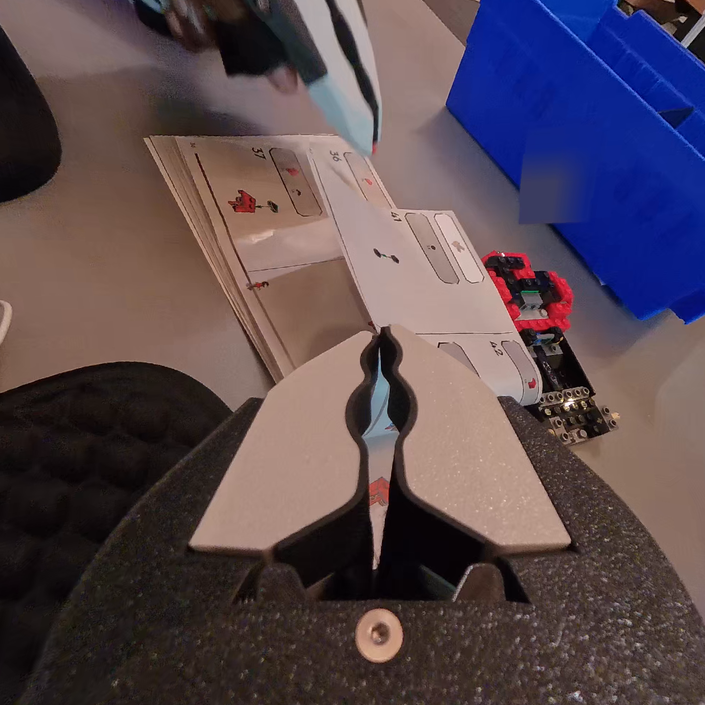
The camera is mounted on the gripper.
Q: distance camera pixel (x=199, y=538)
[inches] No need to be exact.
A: 3
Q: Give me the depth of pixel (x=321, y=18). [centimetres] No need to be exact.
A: 19
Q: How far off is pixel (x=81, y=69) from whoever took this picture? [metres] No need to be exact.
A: 0.24
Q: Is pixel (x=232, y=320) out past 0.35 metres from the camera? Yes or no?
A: no
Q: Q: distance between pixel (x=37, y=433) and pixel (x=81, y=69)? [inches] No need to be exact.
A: 9
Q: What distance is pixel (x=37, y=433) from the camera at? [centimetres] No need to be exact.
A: 14
